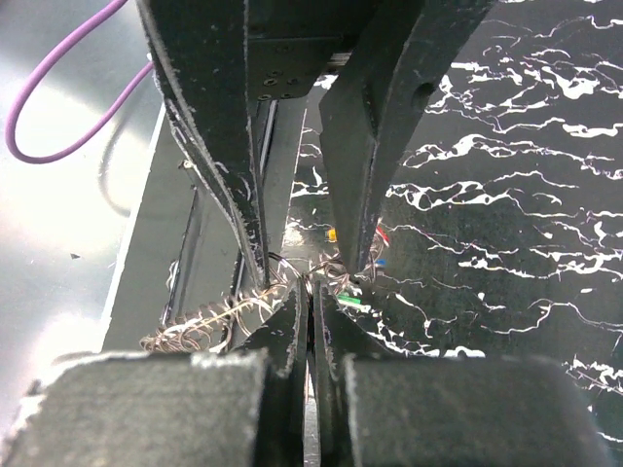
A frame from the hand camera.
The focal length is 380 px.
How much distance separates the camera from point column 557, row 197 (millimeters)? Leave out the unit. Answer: 374
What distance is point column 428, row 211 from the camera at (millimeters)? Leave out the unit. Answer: 383
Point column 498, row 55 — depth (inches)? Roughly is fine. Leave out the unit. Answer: 17
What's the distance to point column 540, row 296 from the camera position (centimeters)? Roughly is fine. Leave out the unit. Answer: 35
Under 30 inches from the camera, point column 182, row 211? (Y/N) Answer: Y
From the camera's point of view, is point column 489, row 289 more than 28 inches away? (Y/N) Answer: N
